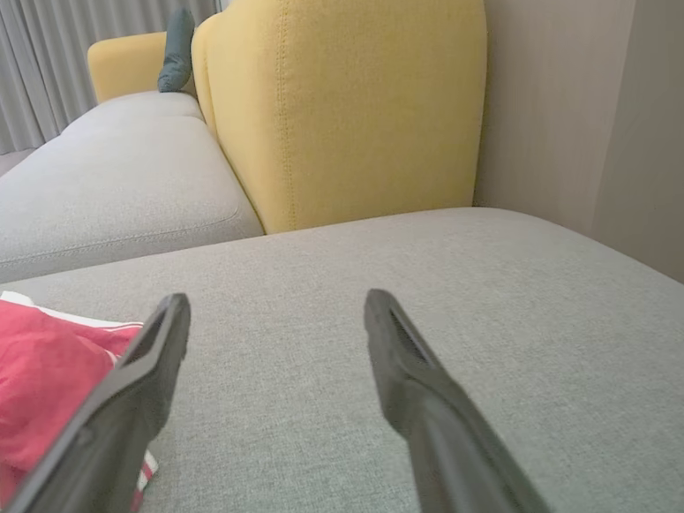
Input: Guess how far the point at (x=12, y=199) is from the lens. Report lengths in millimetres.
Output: about 686 millimetres
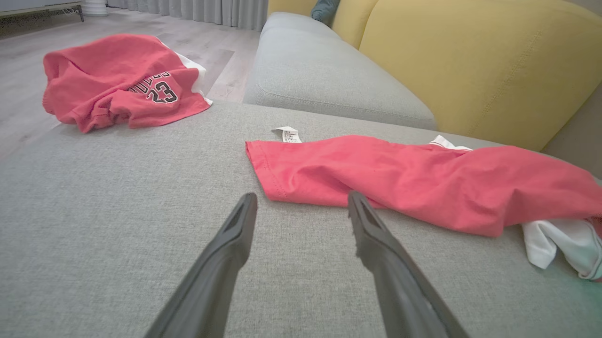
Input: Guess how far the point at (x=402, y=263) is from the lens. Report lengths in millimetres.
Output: about 69 millimetres
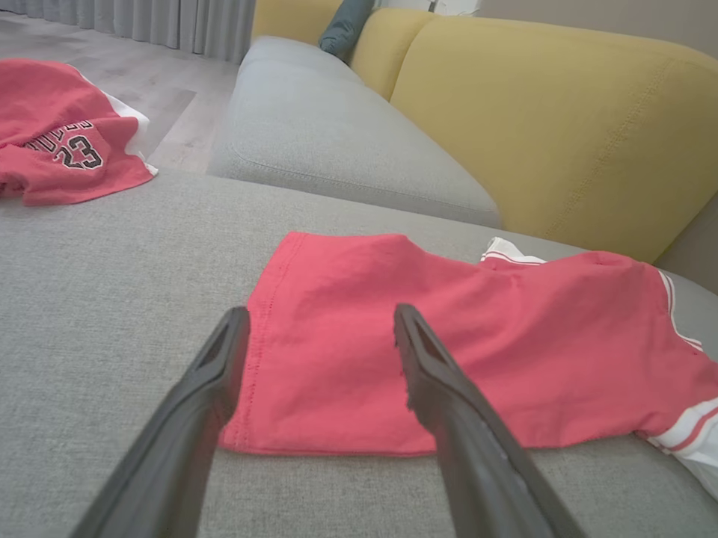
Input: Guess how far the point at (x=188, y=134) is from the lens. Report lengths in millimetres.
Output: about 1492 millimetres
